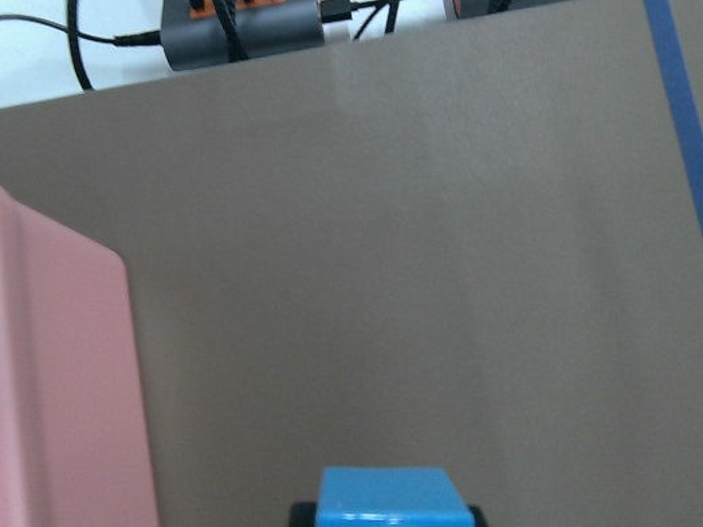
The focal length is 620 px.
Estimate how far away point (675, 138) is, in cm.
28.8
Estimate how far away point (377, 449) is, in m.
0.28
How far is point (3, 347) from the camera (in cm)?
19.3
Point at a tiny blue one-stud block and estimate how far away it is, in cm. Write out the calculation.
Pixel: (356, 496)
Opposite edges: (319, 497), (460, 497)
Apparent size = 460 - 319 = 141 px
True size: about 3.0 cm
Depth = focal length * true size / apparent size = 620 * 3.0 / 141 = 13.2 cm
